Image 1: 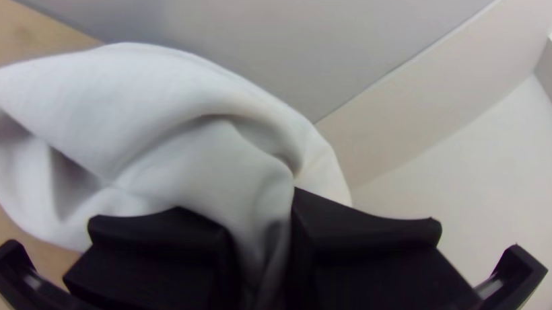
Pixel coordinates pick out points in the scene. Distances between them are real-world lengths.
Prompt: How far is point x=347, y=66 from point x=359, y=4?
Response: 14.4 centimetres

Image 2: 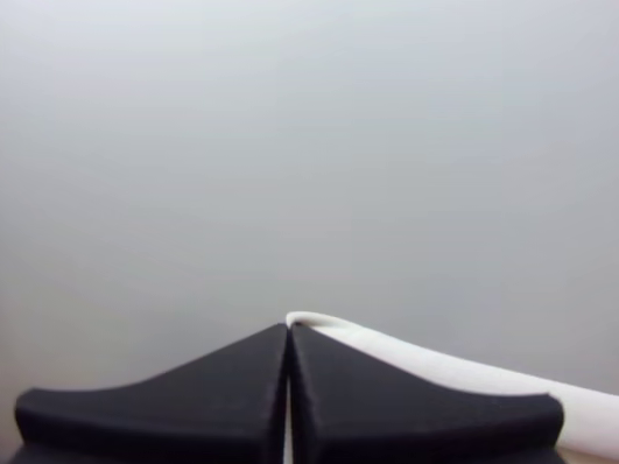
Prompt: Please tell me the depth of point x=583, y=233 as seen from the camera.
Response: 55.0 centimetres

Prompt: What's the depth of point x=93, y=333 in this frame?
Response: 56.7 centimetres

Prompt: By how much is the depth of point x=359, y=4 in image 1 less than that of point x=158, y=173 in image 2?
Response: 25.3 centimetres

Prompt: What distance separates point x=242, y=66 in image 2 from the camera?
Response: 53.4 centimetres

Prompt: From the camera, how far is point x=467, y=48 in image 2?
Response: 52.8 centimetres

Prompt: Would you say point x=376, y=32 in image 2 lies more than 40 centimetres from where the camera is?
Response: Yes

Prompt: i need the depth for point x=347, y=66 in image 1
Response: 42.2 centimetres

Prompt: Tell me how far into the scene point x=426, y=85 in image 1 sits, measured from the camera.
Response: 53.6 centimetres

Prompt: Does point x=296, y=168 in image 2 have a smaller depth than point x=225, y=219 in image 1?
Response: No

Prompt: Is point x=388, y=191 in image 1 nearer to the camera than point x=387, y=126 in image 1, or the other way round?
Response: Point x=387, y=126 in image 1

